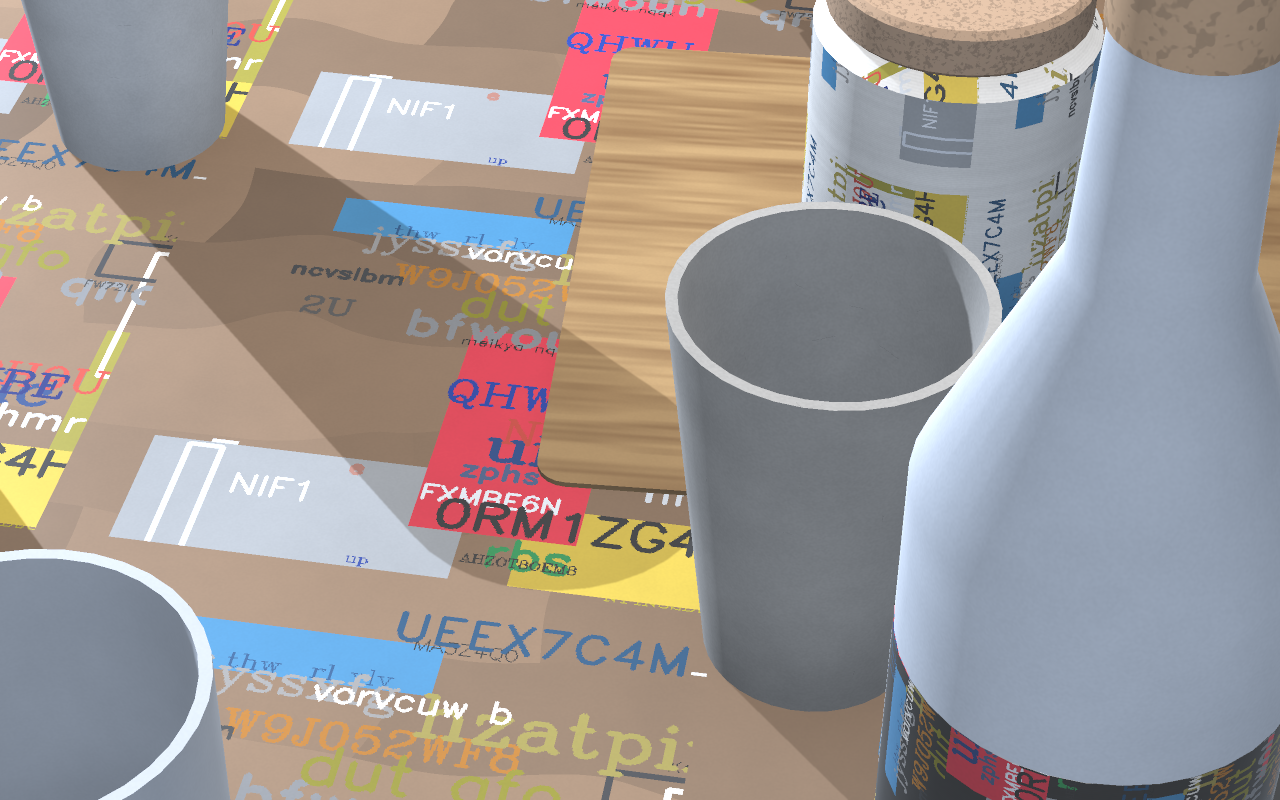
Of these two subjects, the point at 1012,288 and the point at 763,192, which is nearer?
the point at 1012,288

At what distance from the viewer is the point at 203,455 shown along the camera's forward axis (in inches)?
30.43

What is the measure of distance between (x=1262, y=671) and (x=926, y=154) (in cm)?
31.3

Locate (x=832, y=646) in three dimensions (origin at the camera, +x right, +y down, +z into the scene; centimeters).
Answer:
(4.8, 6.1, 68.1)

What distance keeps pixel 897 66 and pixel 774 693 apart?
0.592ft

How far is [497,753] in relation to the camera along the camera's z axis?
0.688m

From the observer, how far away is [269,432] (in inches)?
30.74

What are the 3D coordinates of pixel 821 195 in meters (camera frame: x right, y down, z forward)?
(0.053, -0.060, 0.801)

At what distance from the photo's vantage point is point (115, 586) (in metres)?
0.604

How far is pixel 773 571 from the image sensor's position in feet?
2.178

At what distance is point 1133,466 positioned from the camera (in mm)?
451

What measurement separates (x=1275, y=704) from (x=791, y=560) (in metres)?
0.189

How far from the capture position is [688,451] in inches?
26.13

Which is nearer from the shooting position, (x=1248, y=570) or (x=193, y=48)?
(x=1248, y=570)

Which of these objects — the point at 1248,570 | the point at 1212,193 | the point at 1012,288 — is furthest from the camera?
the point at 1012,288

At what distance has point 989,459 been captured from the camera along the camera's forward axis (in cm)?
46.6

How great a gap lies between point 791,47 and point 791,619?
315 millimetres

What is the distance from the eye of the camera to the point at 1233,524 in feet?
1.499

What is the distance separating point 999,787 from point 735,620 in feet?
0.651

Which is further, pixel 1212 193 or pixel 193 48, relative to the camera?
pixel 193 48

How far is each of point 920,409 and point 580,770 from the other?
134 mm

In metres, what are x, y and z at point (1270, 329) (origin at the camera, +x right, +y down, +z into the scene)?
(0.105, -0.012, 0.457)

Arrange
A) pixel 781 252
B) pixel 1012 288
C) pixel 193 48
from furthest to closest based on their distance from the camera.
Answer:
pixel 193 48 > pixel 1012 288 > pixel 781 252
